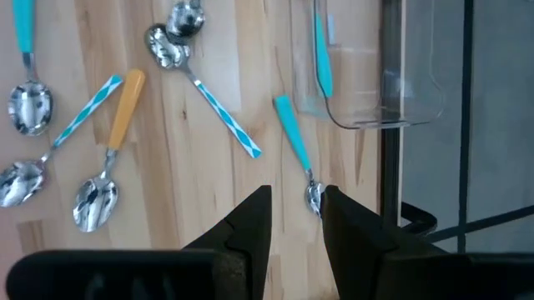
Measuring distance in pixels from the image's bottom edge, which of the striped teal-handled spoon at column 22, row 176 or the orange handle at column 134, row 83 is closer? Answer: the striped teal-handled spoon
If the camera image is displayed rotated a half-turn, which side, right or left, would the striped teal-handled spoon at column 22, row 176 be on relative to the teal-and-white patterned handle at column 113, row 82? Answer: right
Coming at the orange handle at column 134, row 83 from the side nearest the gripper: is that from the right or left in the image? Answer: right
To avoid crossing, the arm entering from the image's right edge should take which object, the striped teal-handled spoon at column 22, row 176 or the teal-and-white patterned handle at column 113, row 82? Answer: the teal-and-white patterned handle
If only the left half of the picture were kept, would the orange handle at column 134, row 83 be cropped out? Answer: no
